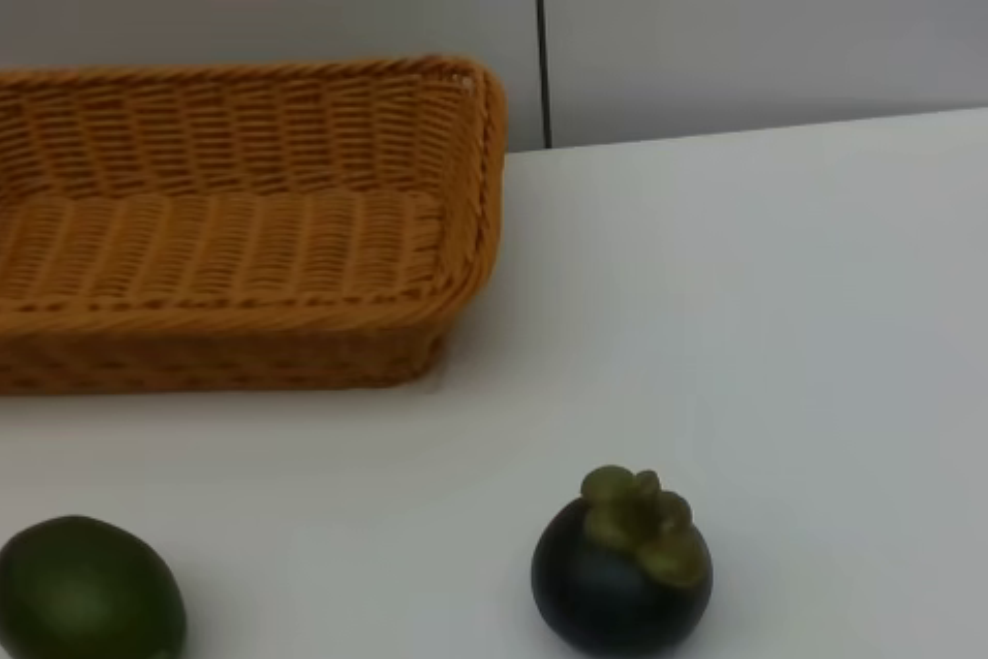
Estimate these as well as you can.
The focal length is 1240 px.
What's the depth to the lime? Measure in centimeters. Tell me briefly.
Approximately 40.6 cm.
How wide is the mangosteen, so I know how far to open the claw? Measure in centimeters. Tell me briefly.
Around 5.8 cm, I'd say.
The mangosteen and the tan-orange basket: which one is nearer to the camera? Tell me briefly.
The nearer one is the mangosteen.
